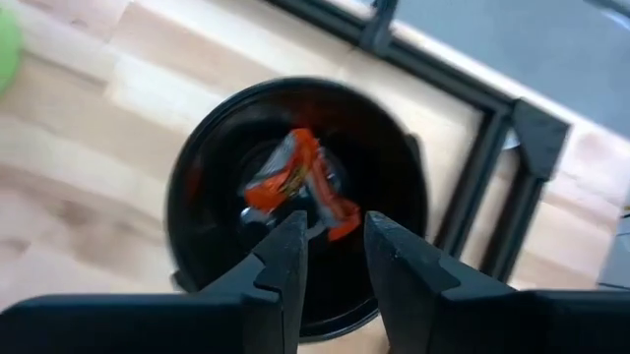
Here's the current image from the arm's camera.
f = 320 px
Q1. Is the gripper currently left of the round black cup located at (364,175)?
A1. yes

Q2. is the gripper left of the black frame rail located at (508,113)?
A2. yes

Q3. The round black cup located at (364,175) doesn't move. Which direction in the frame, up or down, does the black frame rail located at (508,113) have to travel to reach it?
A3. down

